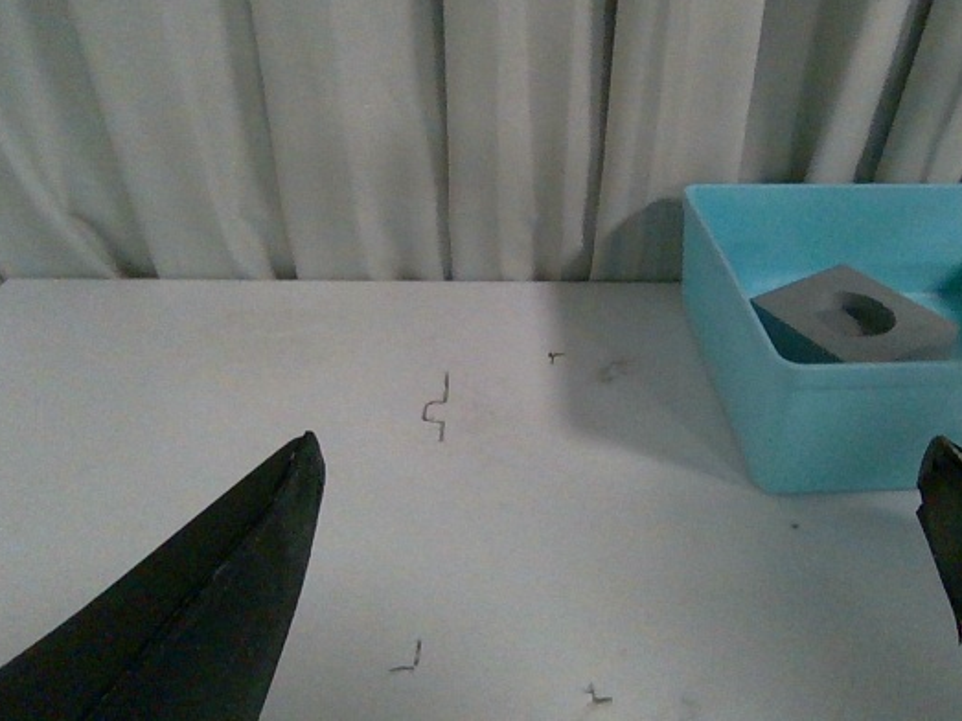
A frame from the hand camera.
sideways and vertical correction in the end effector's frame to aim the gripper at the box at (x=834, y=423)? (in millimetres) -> right: 154 millimetres, then down: 195 millimetres
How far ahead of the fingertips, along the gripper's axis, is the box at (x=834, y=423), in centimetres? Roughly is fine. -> roughly 23 centimetres
